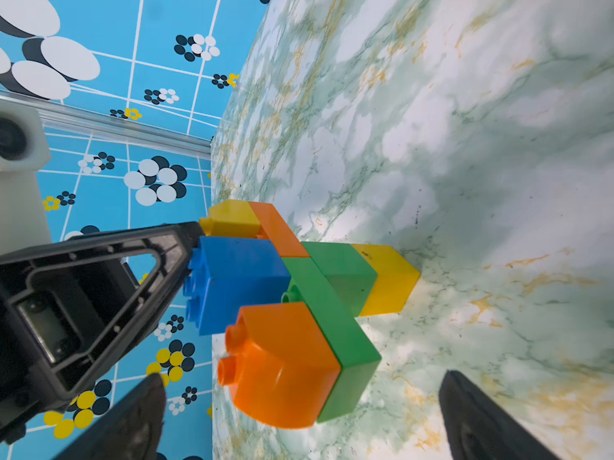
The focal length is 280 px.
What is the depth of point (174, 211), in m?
0.723
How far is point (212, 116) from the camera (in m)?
0.732
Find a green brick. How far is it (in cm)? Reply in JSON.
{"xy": [311, 290], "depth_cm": 12.6}
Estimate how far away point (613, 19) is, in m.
0.118
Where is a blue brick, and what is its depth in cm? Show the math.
Pixel: (238, 276)
Endpoints: (187, 298), (276, 250)
Size in pixels = √((276 - 187)² + (298 - 250)²) = 101 px
Actual size ≈ 4.6 cm
Depth = focal length · actual size / size in pixels = 280 · 4.6 / 101 = 12.8 cm
